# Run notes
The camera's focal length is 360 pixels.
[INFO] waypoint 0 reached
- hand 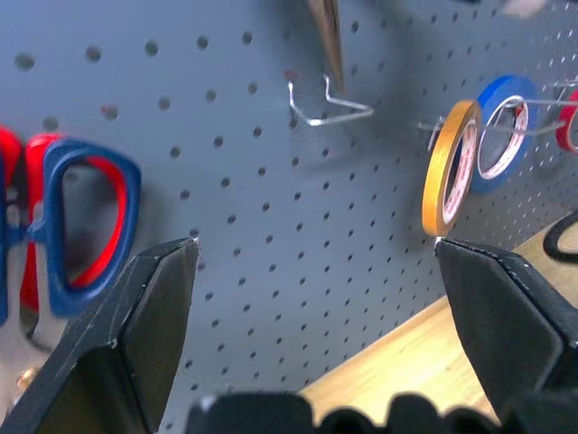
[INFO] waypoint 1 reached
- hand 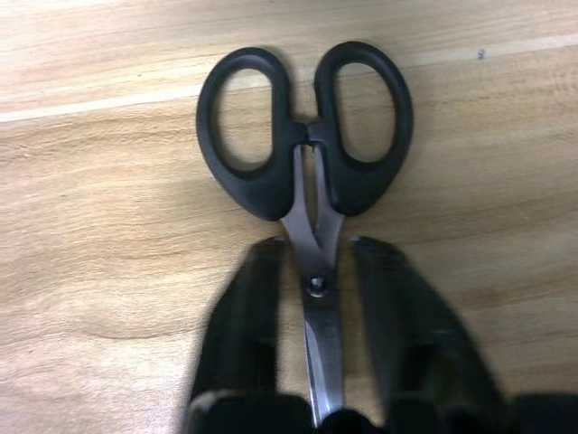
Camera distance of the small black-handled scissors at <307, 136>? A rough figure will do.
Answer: 11 cm
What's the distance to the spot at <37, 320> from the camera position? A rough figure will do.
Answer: 11 cm
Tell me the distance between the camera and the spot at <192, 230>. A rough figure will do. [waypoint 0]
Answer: 20 cm
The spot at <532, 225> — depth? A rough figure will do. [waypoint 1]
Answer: 11 cm
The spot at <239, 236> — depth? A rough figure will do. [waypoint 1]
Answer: 11 cm
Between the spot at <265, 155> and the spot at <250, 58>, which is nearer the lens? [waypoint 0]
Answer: the spot at <250, 58>
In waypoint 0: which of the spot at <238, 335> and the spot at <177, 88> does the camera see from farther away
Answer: the spot at <238, 335>
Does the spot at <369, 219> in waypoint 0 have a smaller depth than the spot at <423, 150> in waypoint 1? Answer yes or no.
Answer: no
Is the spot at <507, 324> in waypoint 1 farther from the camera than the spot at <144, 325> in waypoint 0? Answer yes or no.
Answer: yes
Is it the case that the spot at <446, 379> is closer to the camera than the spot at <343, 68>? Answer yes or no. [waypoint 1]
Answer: yes
